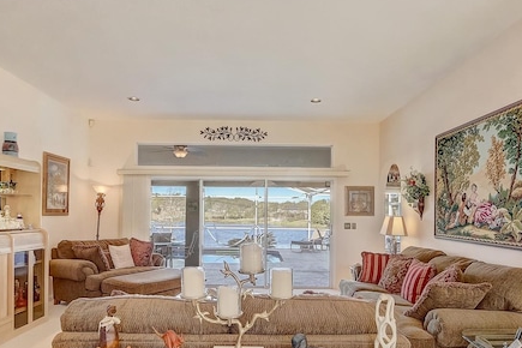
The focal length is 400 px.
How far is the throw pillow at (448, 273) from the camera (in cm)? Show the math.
Edge pixels: (430, 280), (461, 278)
Real size ≈ 25.4 cm
Size in the image = √((461 - 430)² + (280 - 278)²) = 31 px
Depth = focal length · real size / size in the image = 400 · 25.4 / 31 = 327.7 cm
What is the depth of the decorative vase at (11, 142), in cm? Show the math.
Edge pixels: (11, 132), (11, 156)
Real size ≈ 26.0 cm
Size in the image = 156 - 132 = 24 px
Depth = focal length · real size / size in the image = 400 · 26.0 / 24 = 433.3 cm
